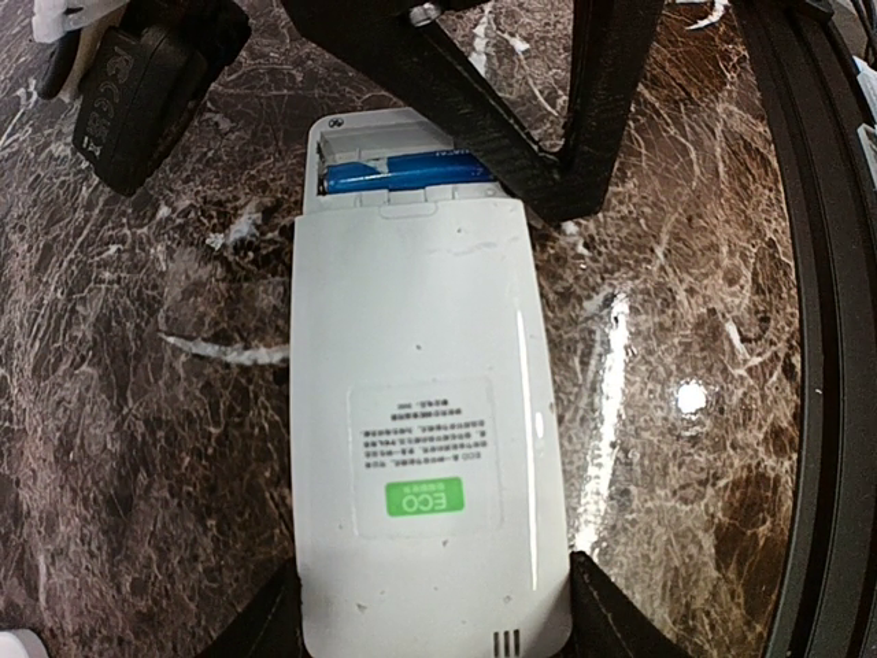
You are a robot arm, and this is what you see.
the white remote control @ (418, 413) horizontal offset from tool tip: left by 0.4 cm
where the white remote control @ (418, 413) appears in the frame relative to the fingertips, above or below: above
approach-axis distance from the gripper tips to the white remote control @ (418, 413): 1.4 cm
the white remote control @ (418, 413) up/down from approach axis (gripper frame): up by 3.5 cm
